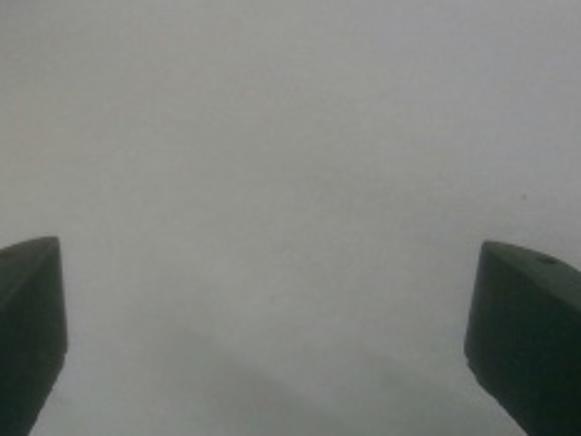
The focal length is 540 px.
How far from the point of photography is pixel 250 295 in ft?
0.485

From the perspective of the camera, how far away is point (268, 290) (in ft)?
0.488

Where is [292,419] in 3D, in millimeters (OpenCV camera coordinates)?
(0, 49, 131)

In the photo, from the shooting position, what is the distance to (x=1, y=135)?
183 mm

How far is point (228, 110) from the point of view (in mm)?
185

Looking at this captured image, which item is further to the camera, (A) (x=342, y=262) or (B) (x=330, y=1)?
(B) (x=330, y=1)

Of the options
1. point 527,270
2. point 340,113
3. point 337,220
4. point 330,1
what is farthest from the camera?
point 330,1

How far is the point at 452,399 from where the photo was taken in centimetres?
13.3

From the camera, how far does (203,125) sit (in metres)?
0.181

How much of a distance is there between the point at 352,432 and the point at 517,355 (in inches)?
2.09

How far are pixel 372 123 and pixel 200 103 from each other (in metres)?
0.058

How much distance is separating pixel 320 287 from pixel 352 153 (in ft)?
0.154

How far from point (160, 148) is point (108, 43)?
0.208 feet

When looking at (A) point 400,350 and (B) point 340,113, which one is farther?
(B) point 340,113

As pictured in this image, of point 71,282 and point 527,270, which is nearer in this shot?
point 527,270

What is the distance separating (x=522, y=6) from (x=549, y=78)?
0.037 meters

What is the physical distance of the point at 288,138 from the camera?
177mm

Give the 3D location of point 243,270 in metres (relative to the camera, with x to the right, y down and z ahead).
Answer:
(-0.014, 0.015, 0.152)

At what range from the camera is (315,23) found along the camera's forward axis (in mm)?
208

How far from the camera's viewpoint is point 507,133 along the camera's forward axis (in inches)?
6.89

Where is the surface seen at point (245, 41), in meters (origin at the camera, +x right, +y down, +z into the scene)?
(-0.017, -0.067, 0.205)

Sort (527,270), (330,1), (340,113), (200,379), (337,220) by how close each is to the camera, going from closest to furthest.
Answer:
(527,270), (200,379), (337,220), (340,113), (330,1)
